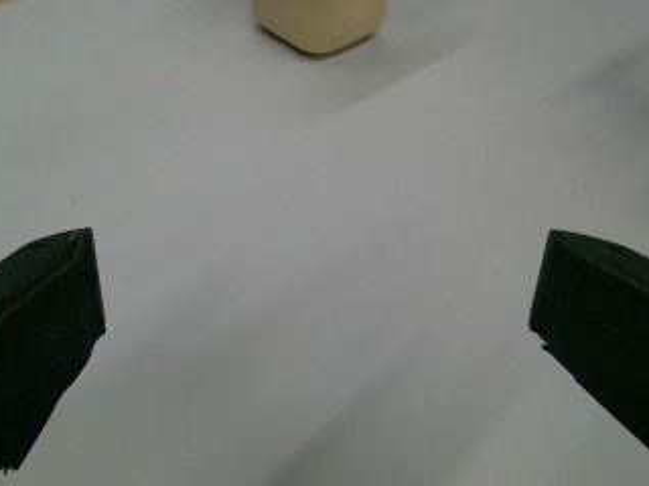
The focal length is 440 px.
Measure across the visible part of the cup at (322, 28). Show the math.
True span ≈ 8.4 cm
Endpoints: (264, 28), (378, 28)
Span in pixels = 378 − 264 = 114 px
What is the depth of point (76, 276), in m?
0.083
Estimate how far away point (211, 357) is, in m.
0.176
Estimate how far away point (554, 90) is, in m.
0.311
